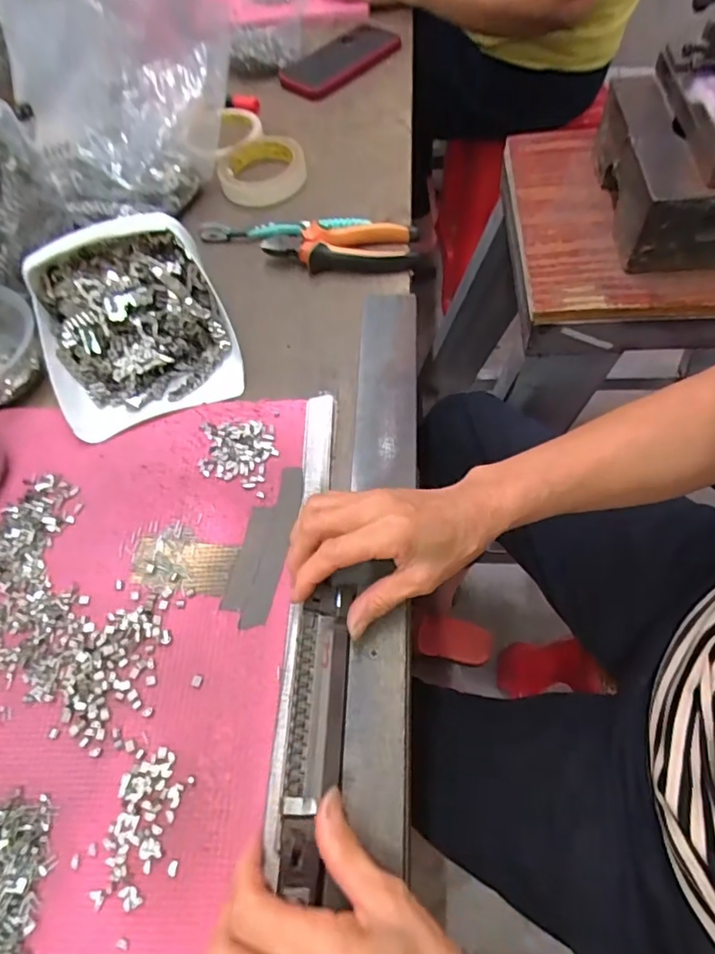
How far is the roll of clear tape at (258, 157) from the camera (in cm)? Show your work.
Edges: (216, 171), (306, 171)
Physical size parallel to the image plane ≈ 10.4 cm
Size in pixels = 306 - 216 = 90 px
Focal length ≈ 550 px
Distance = focal length · physical size / size in pixels = 550 · 10.4 / 90 = 63.6 cm
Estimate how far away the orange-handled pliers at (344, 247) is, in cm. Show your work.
Edges: (261, 247), (419, 247)
Physical size parallel to the image plane ≈ 15.6 cm
Size in pixels = 419 - 261 = 158 px
Distance = focal length · physical size / size in pixels = 550 · 15.6 / 158 = 54.3 cm
